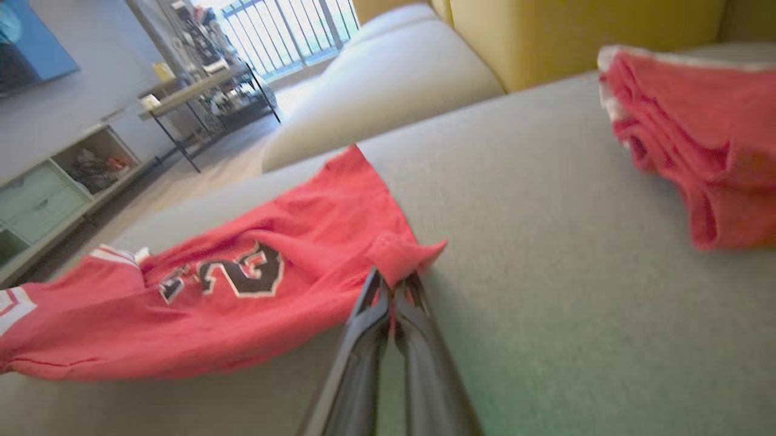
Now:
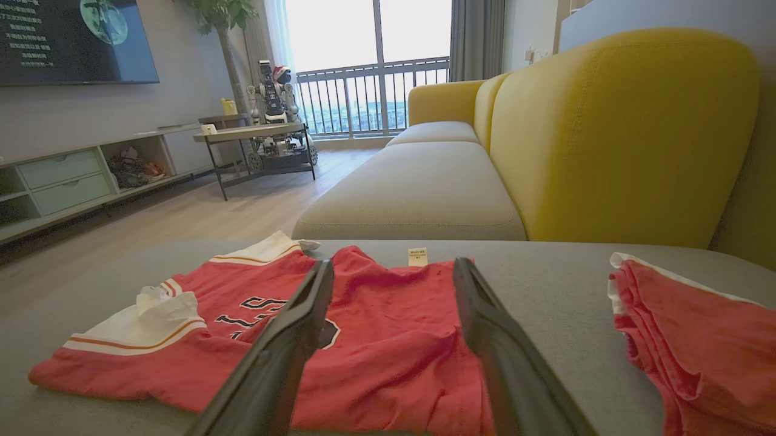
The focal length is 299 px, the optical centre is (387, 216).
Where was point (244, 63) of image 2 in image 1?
[158, 14]
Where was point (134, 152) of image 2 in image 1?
[89, 154]
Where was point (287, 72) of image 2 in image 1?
[209, 11]
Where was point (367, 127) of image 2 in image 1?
[318, 47]
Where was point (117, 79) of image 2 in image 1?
[34, 80]
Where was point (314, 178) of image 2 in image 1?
[279, 120]
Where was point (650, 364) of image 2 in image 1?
[663, 158]
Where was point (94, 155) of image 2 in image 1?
[51, 169]
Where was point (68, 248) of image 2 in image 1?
[71, 266]
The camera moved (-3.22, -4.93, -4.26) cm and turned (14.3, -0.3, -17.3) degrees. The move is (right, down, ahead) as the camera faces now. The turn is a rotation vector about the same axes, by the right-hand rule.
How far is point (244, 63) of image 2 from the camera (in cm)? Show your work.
Match in image 1: (158, 14)
Lens distortion: too large to triangulate
Depth ≈ 326.2 cm
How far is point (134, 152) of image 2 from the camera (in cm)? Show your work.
Match in image 1: (89, 154)
Lens distortion: too large to triangulate
Depth ≈ 223.2 cm
